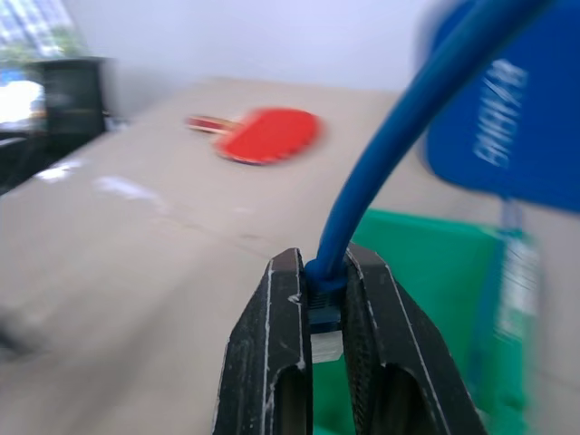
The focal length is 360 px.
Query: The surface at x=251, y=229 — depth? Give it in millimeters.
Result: 405 mm
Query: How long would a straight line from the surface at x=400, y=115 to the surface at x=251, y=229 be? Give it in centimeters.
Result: 35.0 cm
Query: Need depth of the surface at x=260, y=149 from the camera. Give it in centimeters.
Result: 52.9 cm
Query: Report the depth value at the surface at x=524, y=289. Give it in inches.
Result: 7.8 in
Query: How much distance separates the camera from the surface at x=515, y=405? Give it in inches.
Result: 6.6 in
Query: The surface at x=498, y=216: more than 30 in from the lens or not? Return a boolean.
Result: false
